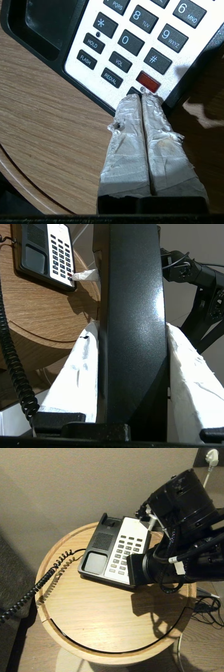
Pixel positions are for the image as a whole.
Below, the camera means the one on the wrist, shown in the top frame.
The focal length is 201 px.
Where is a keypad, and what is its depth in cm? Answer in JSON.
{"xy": [137, 43], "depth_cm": 11.2}
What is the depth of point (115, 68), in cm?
12.3
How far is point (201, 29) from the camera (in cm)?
9.8
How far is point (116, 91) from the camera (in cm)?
12.9
